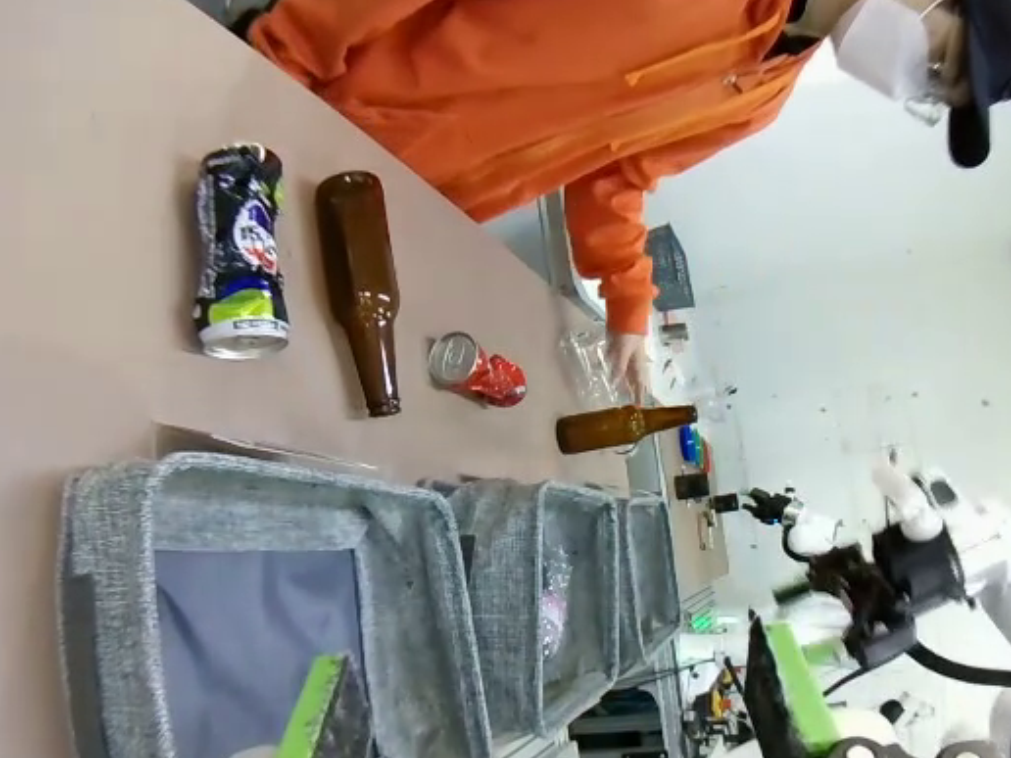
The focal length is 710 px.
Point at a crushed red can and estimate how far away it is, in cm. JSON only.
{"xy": [459, 367], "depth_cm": 66.5}
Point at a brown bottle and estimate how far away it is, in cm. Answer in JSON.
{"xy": [351, 206], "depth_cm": 51.0}
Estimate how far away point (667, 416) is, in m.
0.94
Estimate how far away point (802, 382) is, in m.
3.57
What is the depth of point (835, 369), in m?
3.50
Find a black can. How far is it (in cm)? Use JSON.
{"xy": [241, 314], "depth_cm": 38.8}
